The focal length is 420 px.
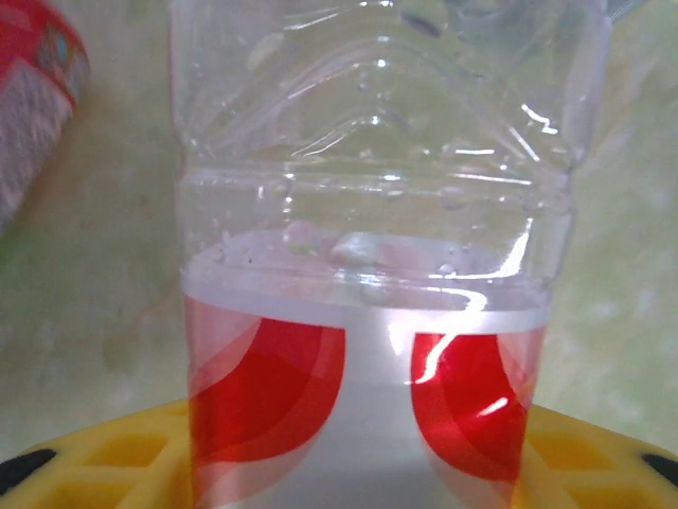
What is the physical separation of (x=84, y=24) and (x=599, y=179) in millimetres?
303

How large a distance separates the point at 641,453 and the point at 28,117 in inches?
7.83

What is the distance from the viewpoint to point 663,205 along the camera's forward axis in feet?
0.884

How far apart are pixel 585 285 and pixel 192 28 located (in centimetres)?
26.6

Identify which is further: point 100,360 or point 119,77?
point 119,77

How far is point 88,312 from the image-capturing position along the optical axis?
182mm

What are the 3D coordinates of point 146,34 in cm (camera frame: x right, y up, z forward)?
(-9.8, 11.2, 21.0)

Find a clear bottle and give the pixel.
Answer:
[364,264]

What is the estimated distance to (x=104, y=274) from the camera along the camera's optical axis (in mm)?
186

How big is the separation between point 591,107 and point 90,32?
297 millimetres

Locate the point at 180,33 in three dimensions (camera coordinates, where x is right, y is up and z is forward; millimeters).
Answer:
(-84, 117, 218)

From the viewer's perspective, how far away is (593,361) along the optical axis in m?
0.236

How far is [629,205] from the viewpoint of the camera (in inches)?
10.35

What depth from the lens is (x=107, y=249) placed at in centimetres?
18.8

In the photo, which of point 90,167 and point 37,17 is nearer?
point 37,17

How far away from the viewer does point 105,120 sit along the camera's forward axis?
0.198 meters

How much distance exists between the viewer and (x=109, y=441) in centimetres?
6.2

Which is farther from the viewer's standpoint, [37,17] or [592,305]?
[592,305]
